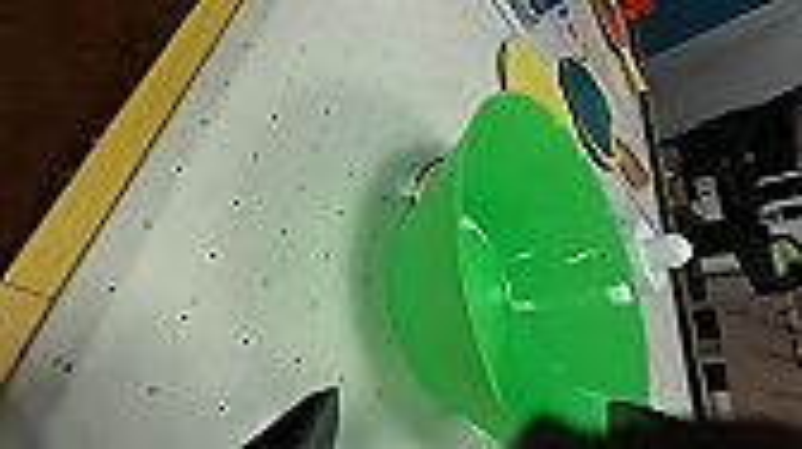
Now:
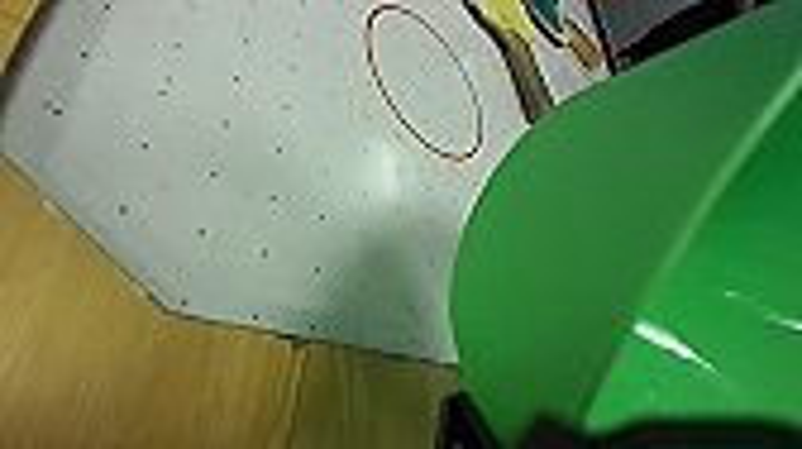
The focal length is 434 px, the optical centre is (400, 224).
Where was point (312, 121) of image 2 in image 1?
[336, 316]
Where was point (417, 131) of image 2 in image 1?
hidden
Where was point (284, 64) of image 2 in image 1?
[317, 252]
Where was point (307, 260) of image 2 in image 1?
out of view
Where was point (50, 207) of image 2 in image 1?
out of view
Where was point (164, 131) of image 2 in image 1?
[173, 365]
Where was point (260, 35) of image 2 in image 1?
[298, 222]
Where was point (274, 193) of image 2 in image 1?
hidden
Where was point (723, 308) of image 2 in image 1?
out of view
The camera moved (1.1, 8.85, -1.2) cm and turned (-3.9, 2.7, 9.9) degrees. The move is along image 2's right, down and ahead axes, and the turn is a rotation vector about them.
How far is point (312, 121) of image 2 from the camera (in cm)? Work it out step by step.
Same point in image 1: (336, 316)
Lens distortion: small
With the camera's turn undone = (336, 316) rotated by (3.9, -2.7, -9.9) degrees = (330, 297)
Shift in y = 297 - 121 = 176 px
Pixels from centre = 297 - 224 = 73 px
Depth = (focal length · move down - pixels from centre · move ahead) / shift = (434 · 8.85 - 73 · (-1.2)) / 176 = (3840.9 - (-87.6)) / 176 = 3928.5 / 176 = 22.3 cm
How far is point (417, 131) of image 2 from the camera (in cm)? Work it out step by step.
Same point in image 1: hidden, so can't triangulate
Estimated depth ≈ 28.6 cm
